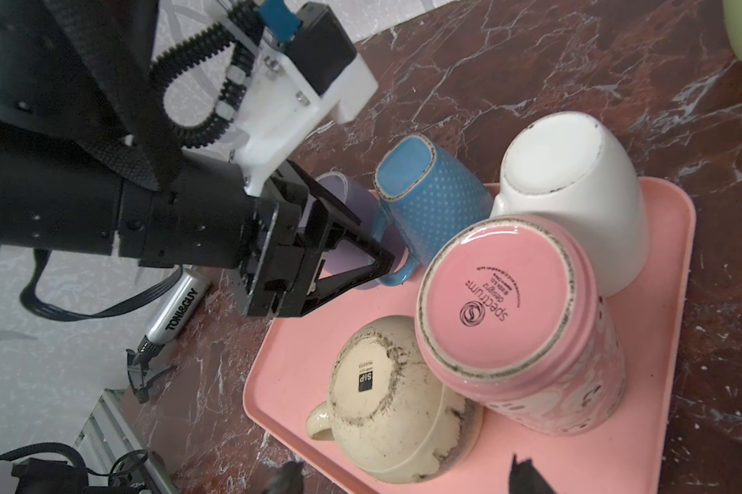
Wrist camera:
(1) Starting at the cup at (567,174) and applying the offset to the blue mug at (434,198) twice, on which side of the blue mug at (434,198) do you land, left or right?
Solution: left
(2) To push the pink mug at (515,330) off the farther of the photo's left and right edges, which side of it do I poke, right or left?
Solution: right
(3) If the photo were rotated 360 degrees, which side would the pink mug at (515,330) end up on, right or left?
Solution: right
(4) Would a gripper starting at the left edge of the image have less or more risk of hitting the cup at (567,174) than one at the right edge?
Solution: less
(5) Rebuilding this photo as paper cutout layers, should the pink mug at (515,330) be placed behind the blue mug at (434,198)?
Solution: no
